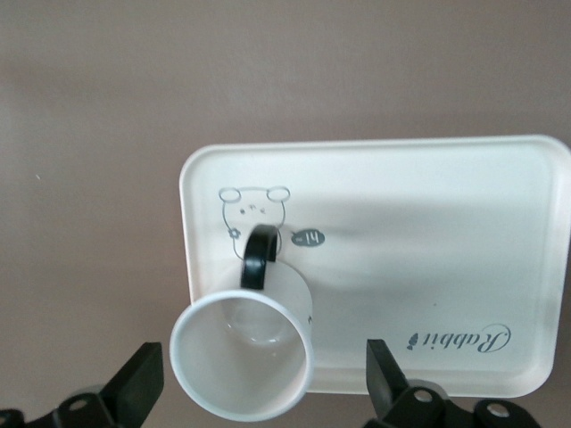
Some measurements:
Q: Does the end effector have to travel left to line up with the cup @ (243,358)? (Y/N)
A: Y
Q: Does the end effector have to travel left to line up with the tray @ (426,245)? (Y/N)
A: N
Q: What is the vertical displacement of the cup @ (243,358) from the gripper axis in the gripper's frame (mm)? Tell me briefly.
A: Shift 70mm down to line up.
